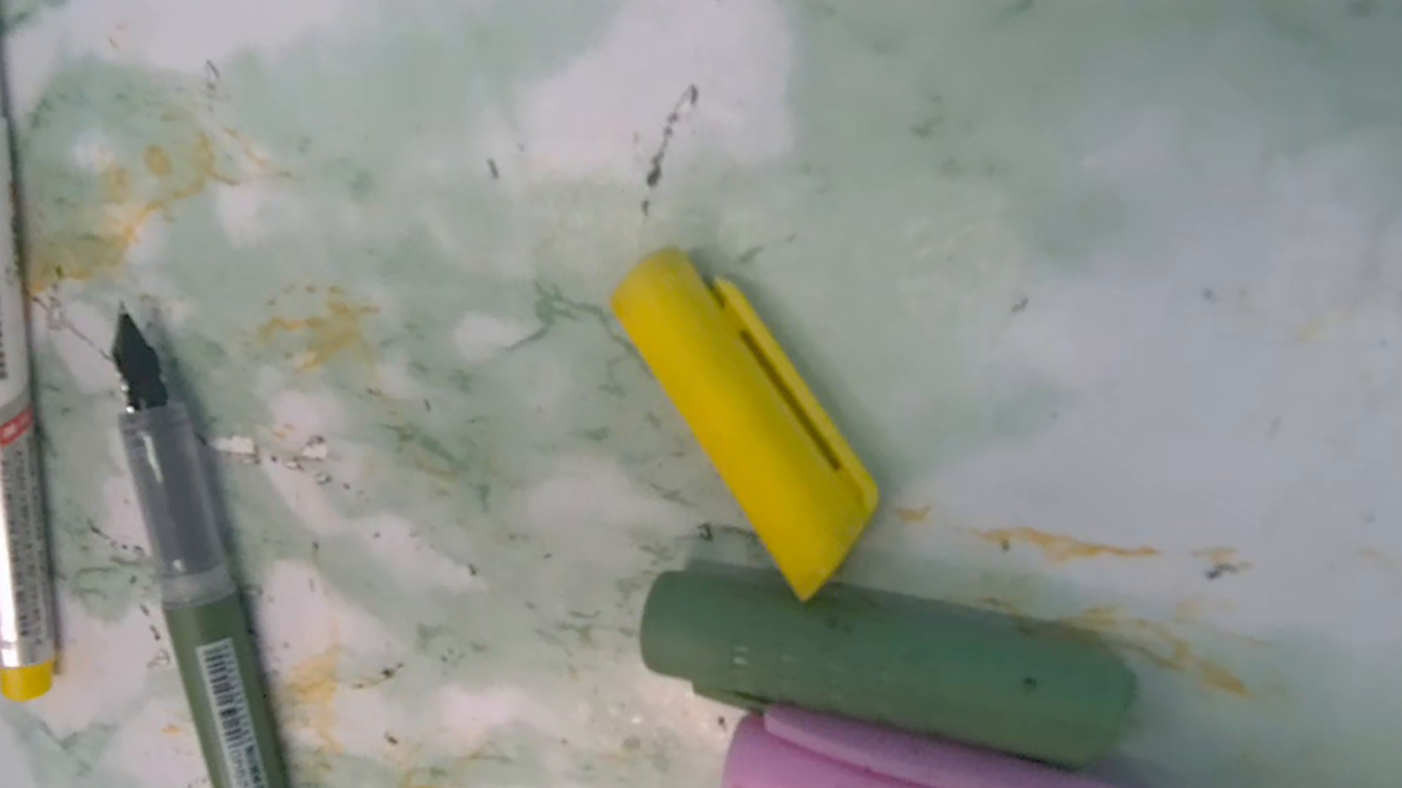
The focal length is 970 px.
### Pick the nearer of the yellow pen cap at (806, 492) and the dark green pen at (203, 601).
The yellow pen cap.

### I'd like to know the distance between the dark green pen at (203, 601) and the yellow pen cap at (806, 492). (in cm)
My estimate is 10.7 centimetres.

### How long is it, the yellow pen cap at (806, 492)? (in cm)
I'd say 4.0 centimetres.

